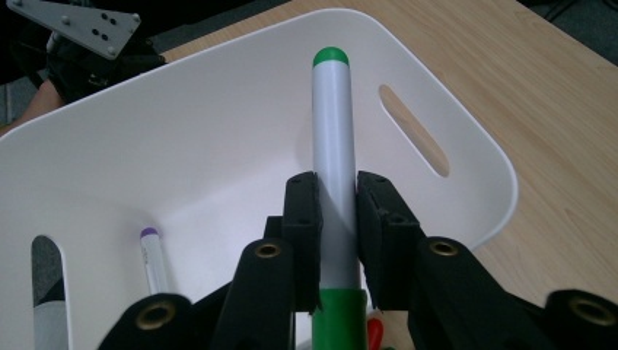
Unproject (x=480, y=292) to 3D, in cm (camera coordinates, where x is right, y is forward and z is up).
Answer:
(3.1, 5.8, -2.2)

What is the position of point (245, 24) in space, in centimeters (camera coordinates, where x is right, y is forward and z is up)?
(-8.9, 44.7, 21.4)

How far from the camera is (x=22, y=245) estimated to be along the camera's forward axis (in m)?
0.183

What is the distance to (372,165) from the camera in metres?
0.295

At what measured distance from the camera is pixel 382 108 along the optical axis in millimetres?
248

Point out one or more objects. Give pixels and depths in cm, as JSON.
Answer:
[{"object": "white bin", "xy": [220, 110], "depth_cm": 24.8}, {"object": "purple-tipped marker", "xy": [152, 255], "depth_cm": 27.8}]

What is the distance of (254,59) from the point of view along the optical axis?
226 mm

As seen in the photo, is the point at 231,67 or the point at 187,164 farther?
the point at 187,164

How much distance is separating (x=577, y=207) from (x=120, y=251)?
1.335 feet

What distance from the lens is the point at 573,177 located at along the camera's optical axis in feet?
0.982

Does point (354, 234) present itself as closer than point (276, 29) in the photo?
Yes

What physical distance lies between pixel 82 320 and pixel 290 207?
0.198 m

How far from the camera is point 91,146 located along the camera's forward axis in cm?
21.7

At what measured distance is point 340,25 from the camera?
0.737 feet

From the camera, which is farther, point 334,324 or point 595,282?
point 595,282

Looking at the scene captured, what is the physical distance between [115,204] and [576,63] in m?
0.508

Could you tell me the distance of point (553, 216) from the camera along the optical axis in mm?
283

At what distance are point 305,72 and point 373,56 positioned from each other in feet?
0.192
